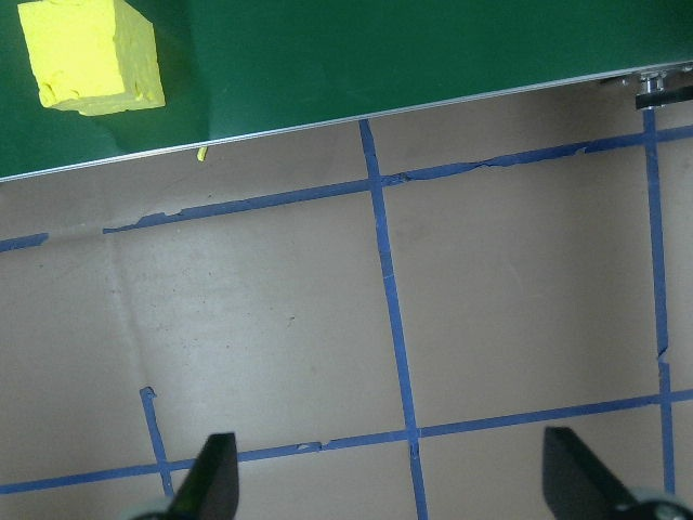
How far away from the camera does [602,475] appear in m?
0.117

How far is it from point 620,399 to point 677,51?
0.306 meters

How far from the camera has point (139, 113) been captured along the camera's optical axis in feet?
1.207

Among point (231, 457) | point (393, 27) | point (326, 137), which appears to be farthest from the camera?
point (326, 137)

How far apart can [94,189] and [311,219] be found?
19.8 centimetres

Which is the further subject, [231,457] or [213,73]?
[213,73]

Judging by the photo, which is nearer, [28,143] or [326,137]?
[28,143]

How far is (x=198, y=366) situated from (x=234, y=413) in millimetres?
57

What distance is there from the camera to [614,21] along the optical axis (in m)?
0.354

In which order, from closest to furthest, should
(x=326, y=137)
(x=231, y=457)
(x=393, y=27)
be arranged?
1. (x=231, y=457)
2. (x=393, y=27)
3. (x=326, y=137)

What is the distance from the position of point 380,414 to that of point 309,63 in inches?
12.64

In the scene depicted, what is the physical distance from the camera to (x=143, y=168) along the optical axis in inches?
17.67

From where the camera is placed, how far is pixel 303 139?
0.441m

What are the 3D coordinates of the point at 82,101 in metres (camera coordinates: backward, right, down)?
(-0.323, -0.173, -0.102)

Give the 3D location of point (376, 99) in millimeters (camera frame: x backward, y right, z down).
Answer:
(-362, 18, -116)

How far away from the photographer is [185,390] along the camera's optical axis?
48.4 centimetres

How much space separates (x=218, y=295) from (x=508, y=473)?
0.330 metres

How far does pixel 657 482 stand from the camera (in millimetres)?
488

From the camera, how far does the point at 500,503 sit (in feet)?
1.625

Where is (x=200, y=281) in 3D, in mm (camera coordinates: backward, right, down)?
(-465, -139, 20)

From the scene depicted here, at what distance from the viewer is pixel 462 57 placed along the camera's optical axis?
35.7cm

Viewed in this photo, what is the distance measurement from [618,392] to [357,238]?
0.287 metres

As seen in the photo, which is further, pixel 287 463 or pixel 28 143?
pixel 287 463
